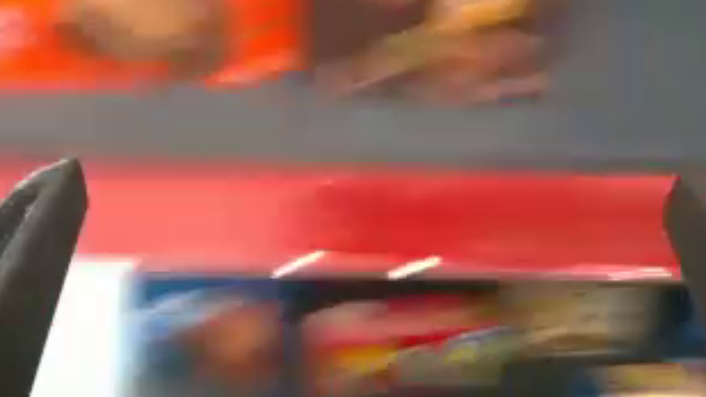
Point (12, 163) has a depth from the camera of 0.265 m.
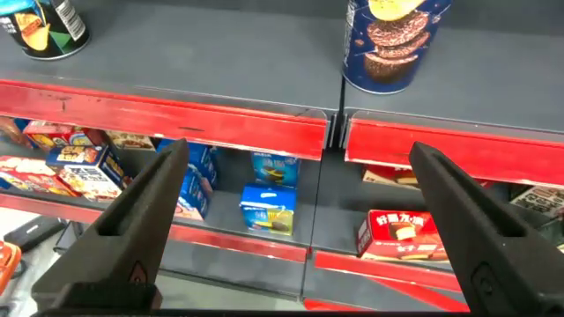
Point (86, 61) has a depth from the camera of 0.302 m.
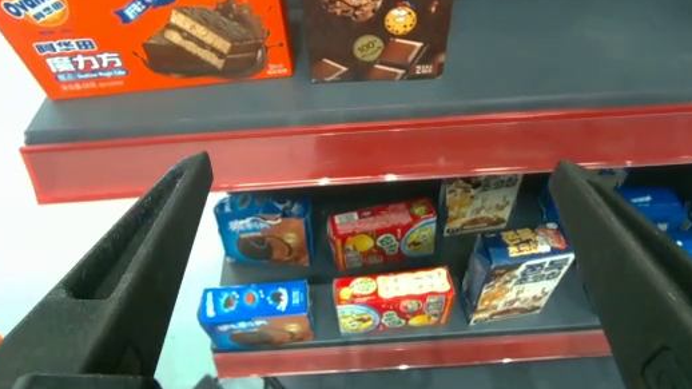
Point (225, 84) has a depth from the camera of 0.287 m.
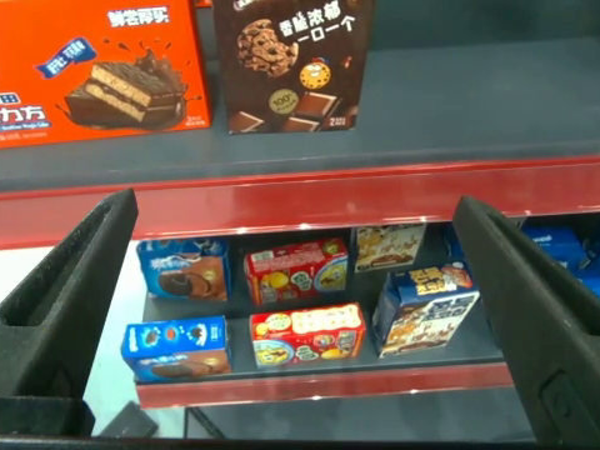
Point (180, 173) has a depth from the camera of 0.259 m.
